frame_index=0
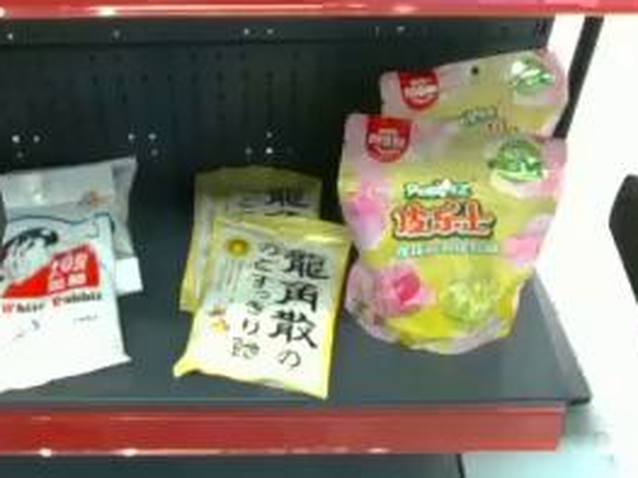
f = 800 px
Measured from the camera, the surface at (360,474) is 106 cm away.
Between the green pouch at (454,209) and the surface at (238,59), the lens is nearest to the green pouch at (454,209).
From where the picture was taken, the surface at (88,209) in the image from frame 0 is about 74 cm away.
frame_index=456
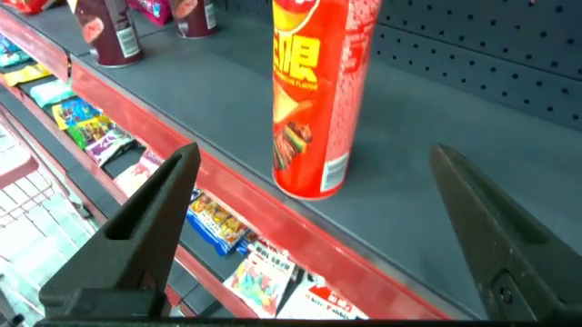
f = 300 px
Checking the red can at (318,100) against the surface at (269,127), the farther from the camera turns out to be the surface at (269,127).
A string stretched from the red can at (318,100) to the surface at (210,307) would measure 96 cm.
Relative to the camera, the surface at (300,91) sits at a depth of 18 cm.
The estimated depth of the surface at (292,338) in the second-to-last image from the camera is 69 cm.
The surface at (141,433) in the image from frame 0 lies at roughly 67 cm from the camera.
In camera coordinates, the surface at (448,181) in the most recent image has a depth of 11 cm.
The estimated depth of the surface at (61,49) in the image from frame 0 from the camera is 73 cm.
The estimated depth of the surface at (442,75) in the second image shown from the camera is 39 cm.
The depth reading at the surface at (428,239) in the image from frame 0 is 66 cm.
